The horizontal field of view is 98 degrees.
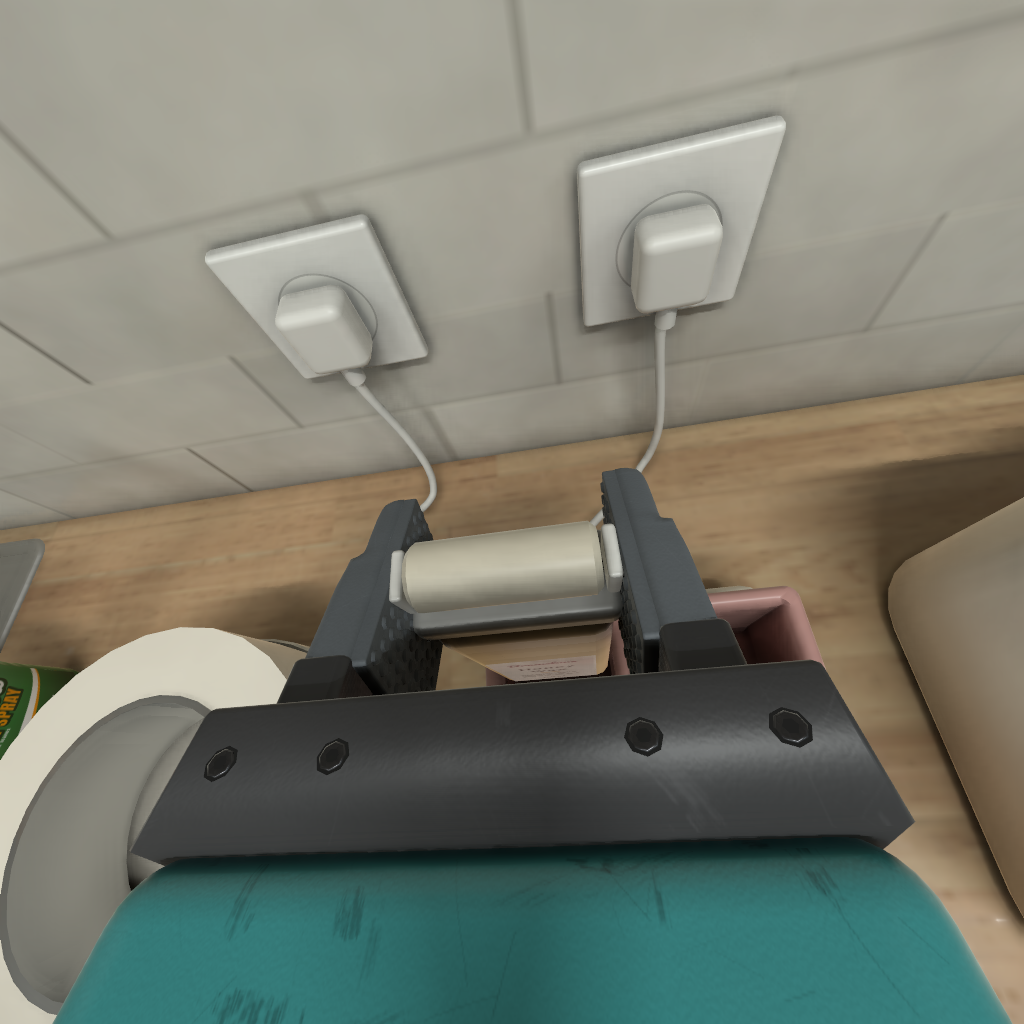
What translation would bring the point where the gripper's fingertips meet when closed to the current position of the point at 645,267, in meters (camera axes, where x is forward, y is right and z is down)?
(0.070, 0.059, -0.119)

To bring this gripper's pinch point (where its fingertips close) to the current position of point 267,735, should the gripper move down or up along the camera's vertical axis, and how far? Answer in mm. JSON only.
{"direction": "down", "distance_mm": 27}

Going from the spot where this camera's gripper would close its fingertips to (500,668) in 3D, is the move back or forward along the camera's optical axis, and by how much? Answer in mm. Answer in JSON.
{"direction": "forward", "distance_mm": 22}

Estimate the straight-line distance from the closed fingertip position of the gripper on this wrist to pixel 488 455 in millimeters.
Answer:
264

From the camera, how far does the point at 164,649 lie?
0.766 ft

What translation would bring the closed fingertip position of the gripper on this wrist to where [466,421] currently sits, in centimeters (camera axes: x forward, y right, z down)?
(21.3, -3.8, -7.8)

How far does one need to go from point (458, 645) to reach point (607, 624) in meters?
0.038

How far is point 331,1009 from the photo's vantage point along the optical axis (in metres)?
0.042

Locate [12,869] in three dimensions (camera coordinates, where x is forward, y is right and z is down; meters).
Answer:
(0.198, -0.226, 0.162)

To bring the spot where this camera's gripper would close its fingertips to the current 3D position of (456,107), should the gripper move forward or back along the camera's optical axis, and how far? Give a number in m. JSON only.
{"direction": "forward", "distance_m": 0.040}

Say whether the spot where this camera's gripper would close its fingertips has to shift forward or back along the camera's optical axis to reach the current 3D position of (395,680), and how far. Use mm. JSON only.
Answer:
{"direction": "back", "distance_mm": 37}

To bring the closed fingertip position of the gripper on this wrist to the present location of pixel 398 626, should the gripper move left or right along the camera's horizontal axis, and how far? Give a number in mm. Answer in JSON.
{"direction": "left", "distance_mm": 28}

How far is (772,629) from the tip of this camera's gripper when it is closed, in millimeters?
163

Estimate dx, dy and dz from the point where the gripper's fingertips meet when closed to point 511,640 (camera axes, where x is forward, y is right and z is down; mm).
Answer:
(-19, -2, 26)

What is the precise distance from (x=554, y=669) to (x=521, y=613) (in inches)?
2.99

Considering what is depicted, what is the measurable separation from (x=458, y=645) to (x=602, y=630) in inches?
1.46

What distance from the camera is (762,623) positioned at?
0.230 meters

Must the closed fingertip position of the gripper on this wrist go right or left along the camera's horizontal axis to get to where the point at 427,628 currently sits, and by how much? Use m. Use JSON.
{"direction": "left", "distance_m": 0.022}

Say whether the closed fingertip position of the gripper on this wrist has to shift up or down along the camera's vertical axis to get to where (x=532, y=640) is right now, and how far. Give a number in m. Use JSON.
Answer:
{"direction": "down", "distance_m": 0.026}

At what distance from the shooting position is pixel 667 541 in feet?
0.298
